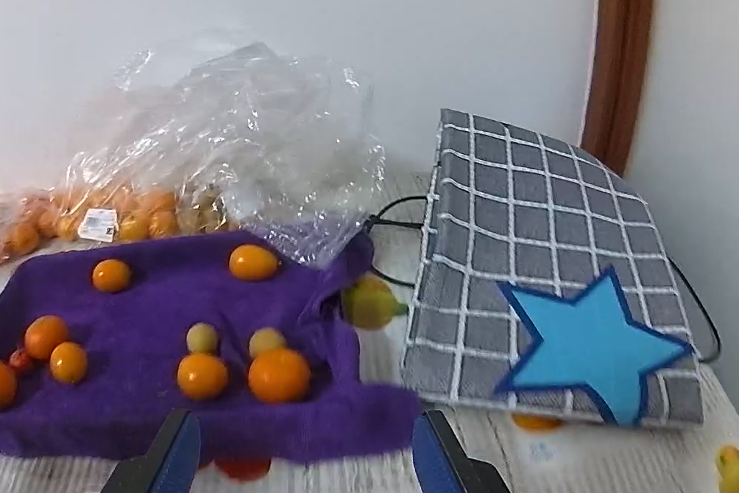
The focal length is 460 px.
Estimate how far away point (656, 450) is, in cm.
23.1
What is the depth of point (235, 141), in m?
0.43
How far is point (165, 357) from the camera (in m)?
0.34
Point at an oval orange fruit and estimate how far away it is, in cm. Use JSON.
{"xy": [201, 375], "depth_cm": 29.6}
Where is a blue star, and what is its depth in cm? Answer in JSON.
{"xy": [589, 345], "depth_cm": 28.2}
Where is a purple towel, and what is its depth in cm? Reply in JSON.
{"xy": [132, 331], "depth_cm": 36.8}
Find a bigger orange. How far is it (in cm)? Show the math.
Location: (279, 375)
Opposite edges: (248, 377), (310, 373)
Size in pixels = sqrt((310 - 248)**2 + (377 - 373)**2) = 62 px
Physical size ~ 4.1 cm
Depth = focal length * physical size / size in pixels = 460 * 4.1 / 62 = 30.4 cm
